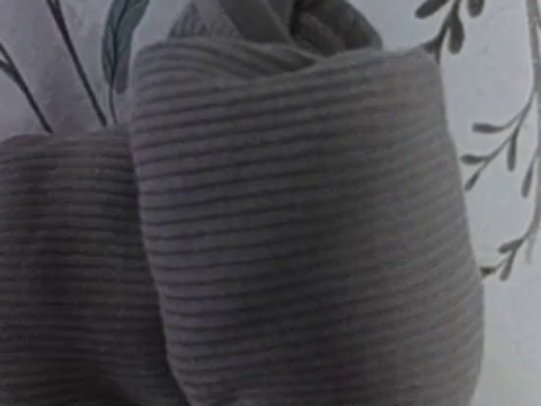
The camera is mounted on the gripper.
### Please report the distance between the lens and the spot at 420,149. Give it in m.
0.075 m

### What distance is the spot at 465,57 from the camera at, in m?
0.099 m

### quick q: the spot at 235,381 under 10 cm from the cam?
Yes

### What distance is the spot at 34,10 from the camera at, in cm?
13.8 cm

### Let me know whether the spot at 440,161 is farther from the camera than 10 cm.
No

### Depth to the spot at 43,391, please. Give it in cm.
9.4 cm

